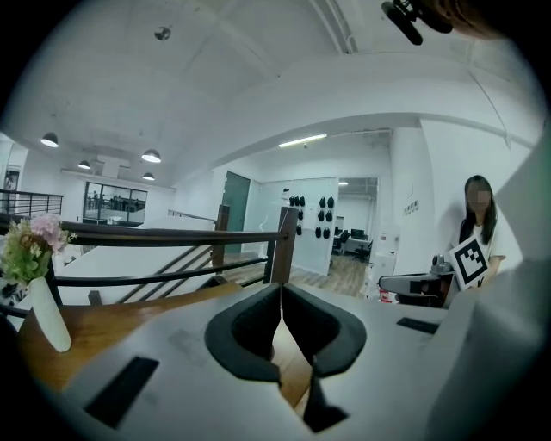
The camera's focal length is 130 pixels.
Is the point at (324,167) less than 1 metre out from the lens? no
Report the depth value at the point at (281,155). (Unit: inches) 149.7 inches
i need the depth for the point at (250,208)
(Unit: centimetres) 401.5 centimetres
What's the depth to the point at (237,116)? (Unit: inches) 78.9 inches
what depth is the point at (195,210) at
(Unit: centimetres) 353.0 centimetres
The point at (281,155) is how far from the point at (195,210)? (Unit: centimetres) 315.9 centimetres
